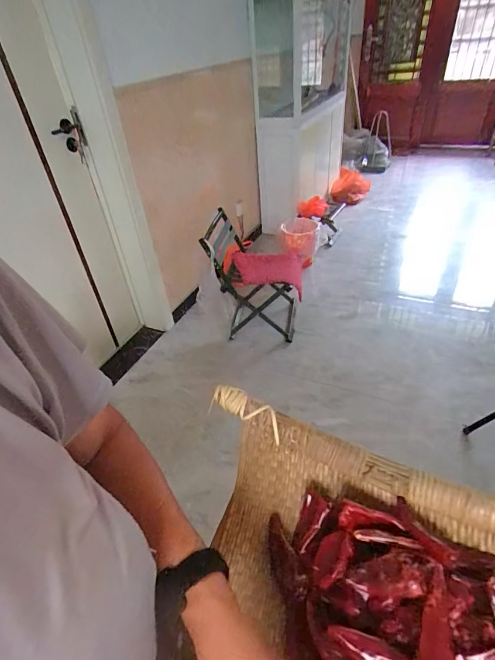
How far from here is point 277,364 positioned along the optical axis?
66.35 inches

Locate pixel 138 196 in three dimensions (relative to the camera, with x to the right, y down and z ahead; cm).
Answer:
(-48.3, -59.5, 163.4)

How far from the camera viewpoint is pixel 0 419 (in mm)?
188

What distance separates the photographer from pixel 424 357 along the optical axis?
5.812 ft

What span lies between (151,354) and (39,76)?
1.153 m

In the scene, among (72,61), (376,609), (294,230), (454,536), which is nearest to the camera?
(376,609)

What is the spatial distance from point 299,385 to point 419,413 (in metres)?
0.501

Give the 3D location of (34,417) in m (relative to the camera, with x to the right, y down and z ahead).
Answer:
(-0.123, 0.051, 0.212)

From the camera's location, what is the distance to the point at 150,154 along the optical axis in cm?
153.8

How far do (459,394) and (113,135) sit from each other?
67.84 inches

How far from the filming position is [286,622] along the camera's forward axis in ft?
1.294

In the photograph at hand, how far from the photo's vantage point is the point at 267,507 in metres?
0.473

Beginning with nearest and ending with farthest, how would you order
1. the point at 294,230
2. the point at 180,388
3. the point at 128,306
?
the point at 180,388 → the point at 128,306 → the point at 294,230

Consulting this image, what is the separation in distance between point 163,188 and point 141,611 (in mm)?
1643

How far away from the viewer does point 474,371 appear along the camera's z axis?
5.339 ft

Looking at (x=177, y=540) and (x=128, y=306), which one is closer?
(x=177, y=540)

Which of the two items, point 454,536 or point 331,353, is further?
point 331,353

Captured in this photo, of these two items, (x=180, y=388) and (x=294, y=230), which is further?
(x=294, y=230)

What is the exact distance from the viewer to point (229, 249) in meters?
1.810

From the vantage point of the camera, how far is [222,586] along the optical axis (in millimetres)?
292

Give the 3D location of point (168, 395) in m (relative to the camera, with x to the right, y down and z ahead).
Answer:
(-0.351, 0.291, 1.637)

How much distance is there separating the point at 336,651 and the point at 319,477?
183 millimetres

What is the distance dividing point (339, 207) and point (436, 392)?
4.160ft
